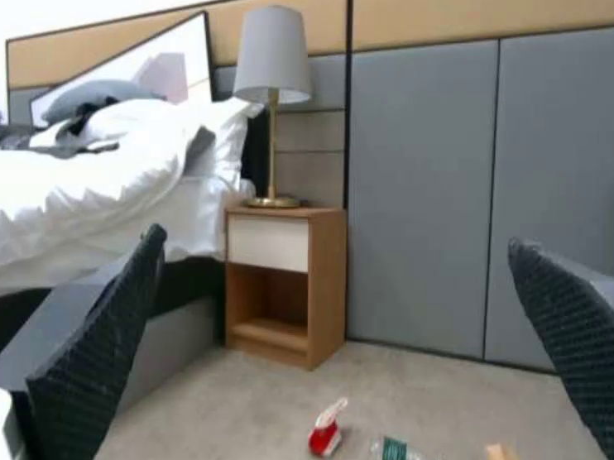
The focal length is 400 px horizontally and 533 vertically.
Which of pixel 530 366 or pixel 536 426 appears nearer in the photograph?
pixel 536 426

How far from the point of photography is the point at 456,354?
5.052 ft

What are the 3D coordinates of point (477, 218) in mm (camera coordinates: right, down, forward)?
(623, -32, 1483)

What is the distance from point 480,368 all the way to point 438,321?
0.198 meters

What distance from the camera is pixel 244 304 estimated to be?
1635 millimetres

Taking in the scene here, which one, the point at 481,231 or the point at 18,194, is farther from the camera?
the point at 481,231

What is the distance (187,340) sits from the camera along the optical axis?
1.422 m

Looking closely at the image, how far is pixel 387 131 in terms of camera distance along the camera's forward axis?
5.202 ft

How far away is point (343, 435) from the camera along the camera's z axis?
1033mm

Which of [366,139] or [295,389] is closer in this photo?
[295,389]

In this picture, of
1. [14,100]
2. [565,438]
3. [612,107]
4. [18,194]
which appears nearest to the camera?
[18,194]

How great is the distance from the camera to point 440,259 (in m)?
1.540

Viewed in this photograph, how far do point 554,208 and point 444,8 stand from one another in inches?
25.94

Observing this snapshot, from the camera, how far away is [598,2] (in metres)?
1.312

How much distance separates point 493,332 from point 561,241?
1.085 ft

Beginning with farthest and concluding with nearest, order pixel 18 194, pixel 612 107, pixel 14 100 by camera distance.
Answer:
pixel 14 100, pixel 612 107, pixel 18 194

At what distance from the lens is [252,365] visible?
4.756 feet

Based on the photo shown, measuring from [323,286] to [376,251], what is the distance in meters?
0.291

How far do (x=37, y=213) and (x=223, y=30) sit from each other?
117.4 centimetres

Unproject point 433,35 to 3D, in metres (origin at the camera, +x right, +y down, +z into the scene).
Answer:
(0.462, -0.536, 1.506)

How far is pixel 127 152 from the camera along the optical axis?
113.6cm

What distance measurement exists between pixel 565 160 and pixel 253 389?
1.190 m

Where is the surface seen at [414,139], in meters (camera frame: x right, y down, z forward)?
(0.406, -0.257, 1.551)
